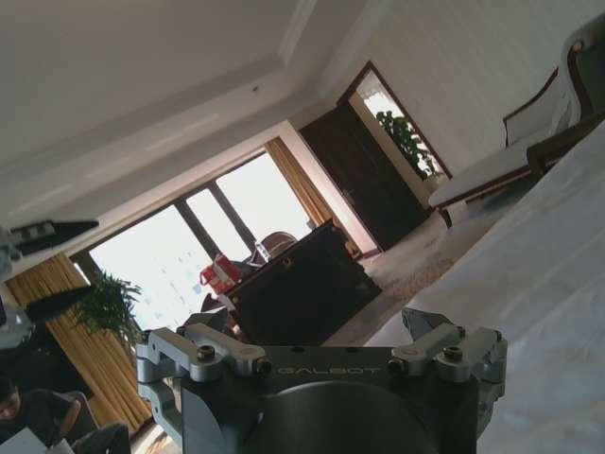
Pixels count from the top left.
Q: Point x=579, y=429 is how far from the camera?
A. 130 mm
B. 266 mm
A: B
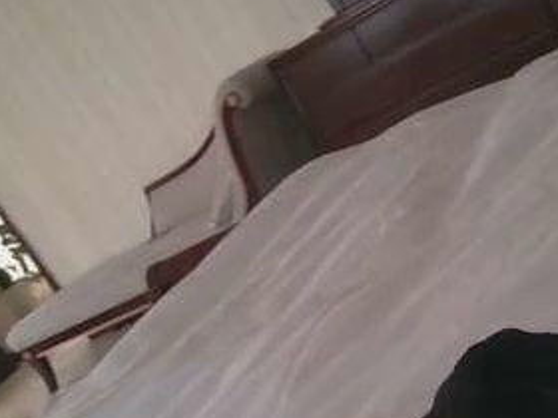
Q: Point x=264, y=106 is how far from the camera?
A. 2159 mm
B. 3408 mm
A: B
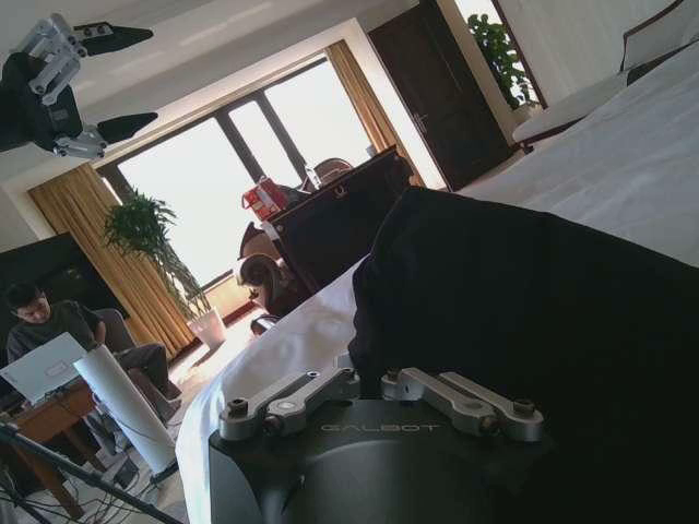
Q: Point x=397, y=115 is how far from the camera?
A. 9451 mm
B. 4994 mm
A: B
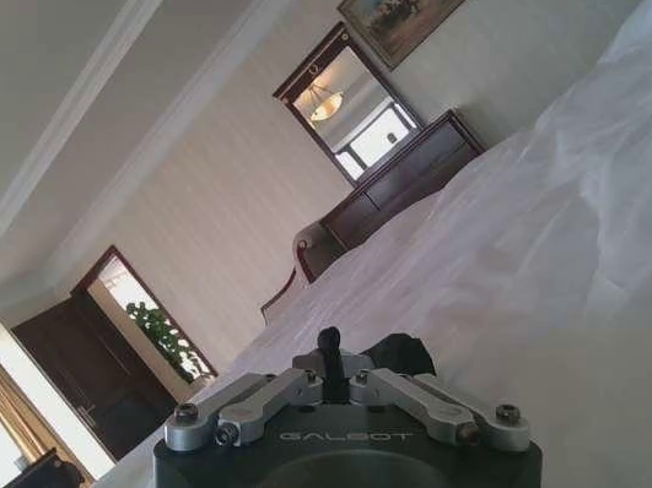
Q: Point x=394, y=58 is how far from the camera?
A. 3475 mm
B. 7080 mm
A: A
